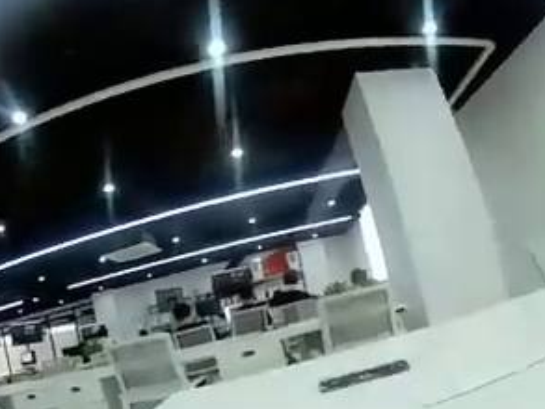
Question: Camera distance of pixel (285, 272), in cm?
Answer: Roughly 460.0 cm.

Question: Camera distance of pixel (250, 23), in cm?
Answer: Roughly 252.5 cm.

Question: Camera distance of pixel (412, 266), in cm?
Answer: Roughly 255.0 cm.

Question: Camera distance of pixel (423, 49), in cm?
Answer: Roughly 295.6 cm.

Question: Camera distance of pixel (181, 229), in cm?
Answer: Roughly 486.0 cm.

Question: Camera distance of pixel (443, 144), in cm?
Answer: Roughly 269.4 cm.

